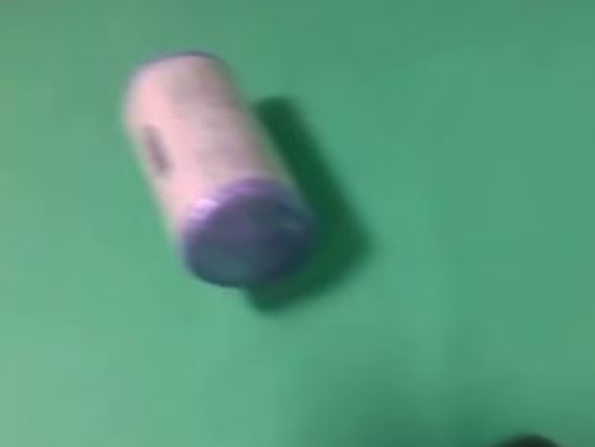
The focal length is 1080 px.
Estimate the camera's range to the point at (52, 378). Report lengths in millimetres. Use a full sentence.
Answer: The z-distance from the camera to the point at (52, 378) is 534 millimetres.
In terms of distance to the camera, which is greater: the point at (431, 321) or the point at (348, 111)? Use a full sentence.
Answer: From the camera's viewpoint, the farther of the point at (431, 321) and the point at (348, 111) is the point at (348, 111).
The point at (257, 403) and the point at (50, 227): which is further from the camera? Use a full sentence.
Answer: In terms of distance to the camera, between the point at (257, 403) and the point at (50, 227) the larger belongs to the point at (50, 227).
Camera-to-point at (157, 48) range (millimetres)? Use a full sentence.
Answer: In this image, the depth of the point at (157, 48) is roughly 623 millimetres.
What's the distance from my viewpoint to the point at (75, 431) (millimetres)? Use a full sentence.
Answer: The z-distance from the camera to the point at (75, 431) is 511 millimetres.
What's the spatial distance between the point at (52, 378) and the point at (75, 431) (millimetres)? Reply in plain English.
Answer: Straight-line distance, the point at (52, 378) to the point at (75, 431): 35 millimetres.
